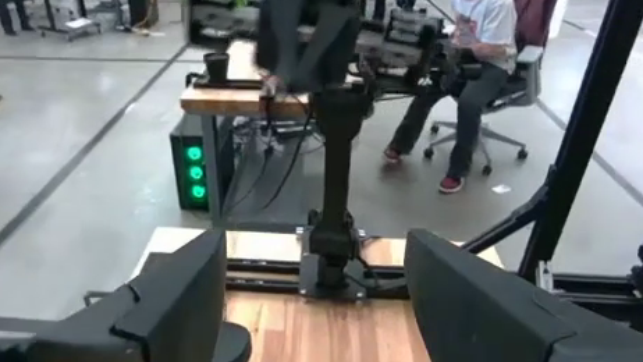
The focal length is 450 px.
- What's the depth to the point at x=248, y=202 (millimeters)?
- 2648 millimeters
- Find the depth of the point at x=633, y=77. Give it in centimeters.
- 497.1 centimeters
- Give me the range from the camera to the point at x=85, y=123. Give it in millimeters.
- 3562 millimeters
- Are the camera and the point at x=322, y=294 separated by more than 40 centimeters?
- Yes
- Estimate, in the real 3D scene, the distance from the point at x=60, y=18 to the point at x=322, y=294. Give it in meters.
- 6.435 meters
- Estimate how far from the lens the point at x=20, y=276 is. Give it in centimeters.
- 207.6 centimeters
